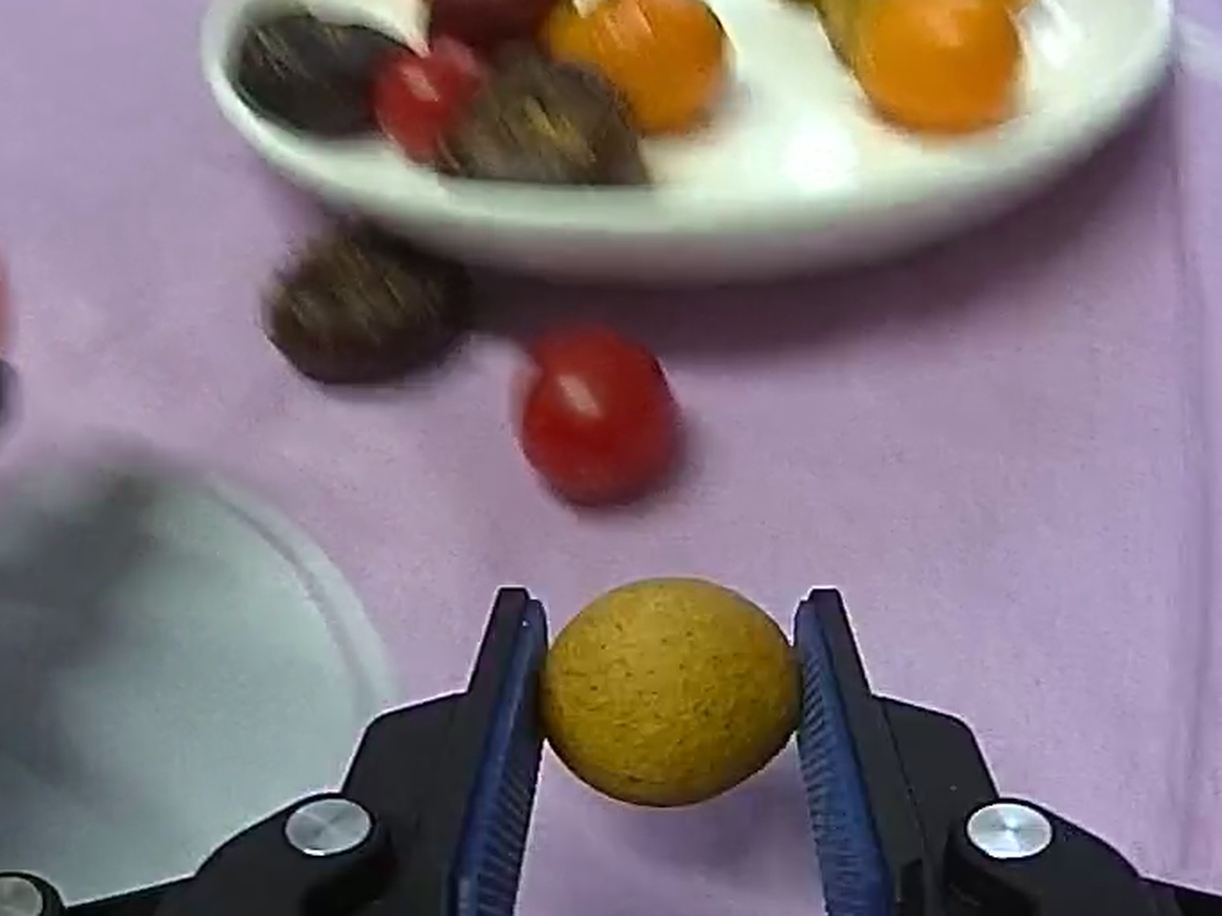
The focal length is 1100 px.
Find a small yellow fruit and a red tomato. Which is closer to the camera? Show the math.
Small yellow fruit: pixel (669, 694), depth ≈ 10.5 cm
Red tomato: pixel (600, 406), depth ≈ 18.5 cm
Compare the depths: 10.5 < 18.5
Closer to the camera: small yellow fruit
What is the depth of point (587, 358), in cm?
19.0
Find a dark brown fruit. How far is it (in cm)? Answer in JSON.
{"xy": [363, 310], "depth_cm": 21.2}
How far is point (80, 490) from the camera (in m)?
0.209
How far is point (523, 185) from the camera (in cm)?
21.3
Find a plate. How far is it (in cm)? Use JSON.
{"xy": [888, 189], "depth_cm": 18.9}
